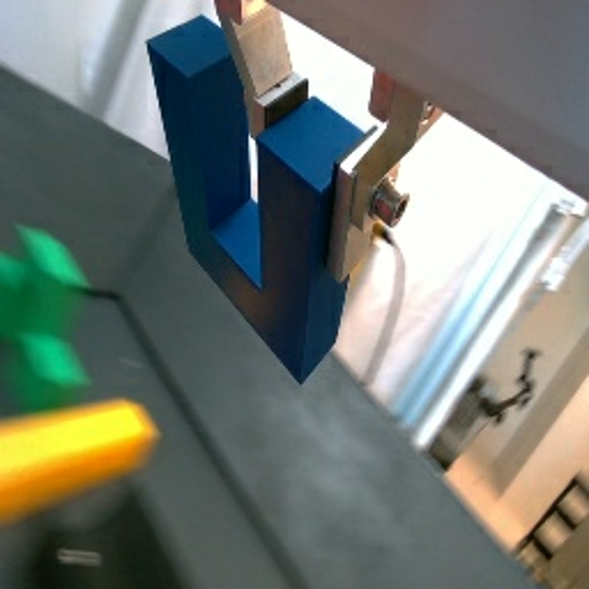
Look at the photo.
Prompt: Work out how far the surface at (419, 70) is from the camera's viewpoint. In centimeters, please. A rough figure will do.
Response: Depth: 7 cm.

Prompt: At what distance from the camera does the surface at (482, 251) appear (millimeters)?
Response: It's roughly 522 mm from the lens.

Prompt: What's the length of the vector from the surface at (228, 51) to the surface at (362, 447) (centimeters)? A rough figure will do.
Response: ~42 cm

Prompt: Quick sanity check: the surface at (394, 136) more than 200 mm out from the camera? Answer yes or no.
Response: no

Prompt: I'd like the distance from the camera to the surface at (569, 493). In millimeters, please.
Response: It's 2809 mm away.

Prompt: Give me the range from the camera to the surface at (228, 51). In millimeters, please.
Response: I'd say 153 mm.

